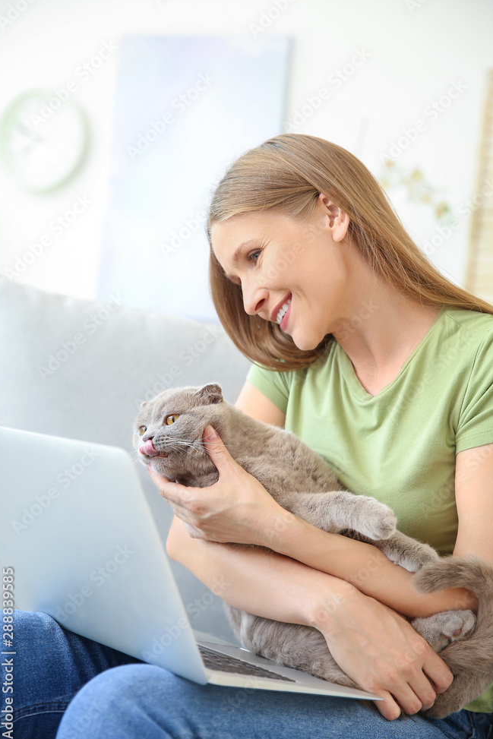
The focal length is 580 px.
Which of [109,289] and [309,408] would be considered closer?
[309,408]

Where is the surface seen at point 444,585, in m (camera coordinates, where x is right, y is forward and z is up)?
(0.31, 0.90, -0.34)

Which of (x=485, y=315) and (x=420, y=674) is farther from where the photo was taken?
(x=485, y=315)

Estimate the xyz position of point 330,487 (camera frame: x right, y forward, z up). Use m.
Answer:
(0.16, 1.09, -0.22)

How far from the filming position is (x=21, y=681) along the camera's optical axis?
0.94m

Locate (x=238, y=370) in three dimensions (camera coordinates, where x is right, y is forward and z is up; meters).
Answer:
(-0.02, 1.54, 0.00)

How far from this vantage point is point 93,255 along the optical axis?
2.67 m

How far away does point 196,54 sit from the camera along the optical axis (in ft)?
8.22

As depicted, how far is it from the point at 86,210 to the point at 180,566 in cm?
187

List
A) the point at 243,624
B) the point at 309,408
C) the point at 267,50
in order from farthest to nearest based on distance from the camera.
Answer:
1. the point at 267,50
2. the point at 309,408
3. the point at 243,624

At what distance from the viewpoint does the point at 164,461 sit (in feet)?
3.41

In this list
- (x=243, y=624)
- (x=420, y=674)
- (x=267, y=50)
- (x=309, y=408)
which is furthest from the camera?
(x=267, y=50)

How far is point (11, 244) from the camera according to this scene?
8.97ft

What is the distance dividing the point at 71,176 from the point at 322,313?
6.48ft

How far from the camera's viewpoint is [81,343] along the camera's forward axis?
4.78 feet

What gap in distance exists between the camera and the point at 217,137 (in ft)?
8.26

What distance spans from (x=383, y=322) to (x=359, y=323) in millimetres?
51

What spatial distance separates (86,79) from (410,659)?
2685 mm

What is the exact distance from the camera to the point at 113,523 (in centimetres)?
69

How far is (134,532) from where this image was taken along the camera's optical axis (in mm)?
660

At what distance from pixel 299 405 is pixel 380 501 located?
339mm

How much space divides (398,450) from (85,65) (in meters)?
2.41

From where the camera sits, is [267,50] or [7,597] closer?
[7,597]
